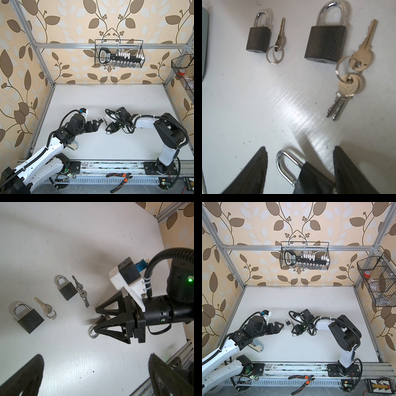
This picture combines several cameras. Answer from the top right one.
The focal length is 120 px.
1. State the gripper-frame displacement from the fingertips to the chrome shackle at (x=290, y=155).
Left 0.9 cm; down 2.4 cm; forward 1.5 cm
